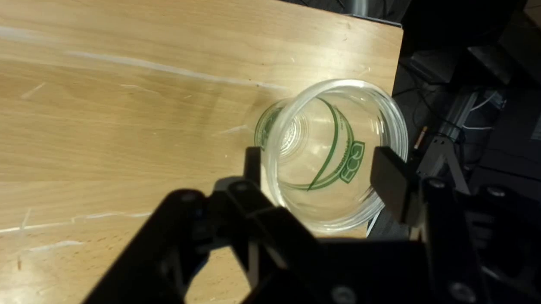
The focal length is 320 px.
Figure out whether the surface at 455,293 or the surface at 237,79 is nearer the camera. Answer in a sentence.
The surface at 455,293 is nearer the lens.

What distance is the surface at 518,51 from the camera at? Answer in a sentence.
The camera is 101.8 centimetres from the surface at 518,51.

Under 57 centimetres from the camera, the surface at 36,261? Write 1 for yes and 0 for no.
1

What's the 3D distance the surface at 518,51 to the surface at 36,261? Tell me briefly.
Approximately 131.2 centimetres.

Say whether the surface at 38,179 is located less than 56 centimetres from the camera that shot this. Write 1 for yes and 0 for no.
1

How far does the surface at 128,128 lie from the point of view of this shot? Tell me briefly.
About 25.1 centimetres.

